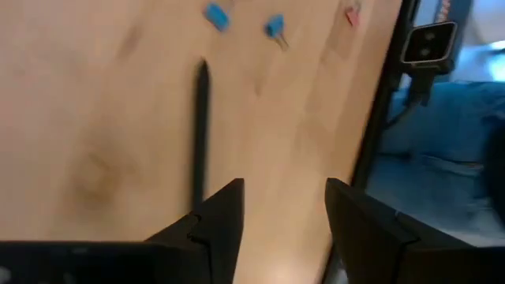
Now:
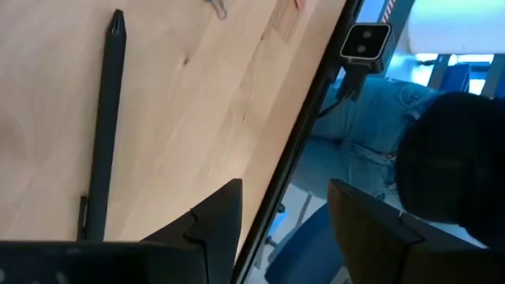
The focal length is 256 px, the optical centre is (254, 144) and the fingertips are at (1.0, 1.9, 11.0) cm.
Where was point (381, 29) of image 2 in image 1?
[444, 28]
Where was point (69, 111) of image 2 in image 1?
[172, 147]
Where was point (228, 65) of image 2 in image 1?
[293, 90]
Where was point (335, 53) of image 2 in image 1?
[396, 60]
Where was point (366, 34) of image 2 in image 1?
[429, 35]
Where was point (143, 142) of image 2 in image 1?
[228, 168]
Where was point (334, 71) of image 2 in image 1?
[396, 79]
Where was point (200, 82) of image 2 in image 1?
[270, 109]
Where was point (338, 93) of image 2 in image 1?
[405, 100]
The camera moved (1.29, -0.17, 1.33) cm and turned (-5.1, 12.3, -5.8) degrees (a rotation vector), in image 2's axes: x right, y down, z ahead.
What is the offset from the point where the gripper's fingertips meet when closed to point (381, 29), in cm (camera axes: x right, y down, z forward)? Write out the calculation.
In image 1: (444, 28)
Lens distortion: small
With the camera's turn undone = (444, 28) rotated by (5.1, -12.3, 5.8) degrees = (385, 32)
Shift in x = 385 - 381 = 4 px, too small to triangulate
Estimated depth ~ 27.4 cm
Right of the camera ~ 13.7 cm
Down from the camera ~ -12.5 cm
From the fingertips = (right, down, depth) - fingertips = (13.7, -12.5, 27.4) - (1.0, 1.9, 11.0) = (12.7, -14.4, 16.4) cm
If I closed now, would that point be between the fingertips? no
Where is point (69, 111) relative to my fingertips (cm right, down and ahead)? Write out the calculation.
In image 1: (172, 147)
Lens distortion: small
With the camera's turn undone = (172, 147) rotated by (5.1, -12.3, 5.8) degrees = (107, 111)
Shift in x = 107 - 69 = 38 px
Pixels from centre = 107 - 254 = -147 px
Depth = (focal length * move right - pixels from centre * move ahead) / shift = (256 * 1.29 - (-147) * 1.33) / 38 = (330.24 - (-195.51)) / 38 = 525.75 / 38 = 13.8 cm
Right of the camera = (x - centre x) * depth / focal length = (69 - 254) * 13.8 / 256 = -10.0 cm
Down from the camera = (y - centre y) * depth / focal length = (111 - 144) * 13.8 / 256 = -1.8 cm
From the fingertips = (right, down, depth) - fingertips = (-10.0, -1.8, 13.8) - (1.0, 1.9, 11.0) = (-11.0, -3.7, 2.8) cm
If I closed now, would that point be between the fingertips? no
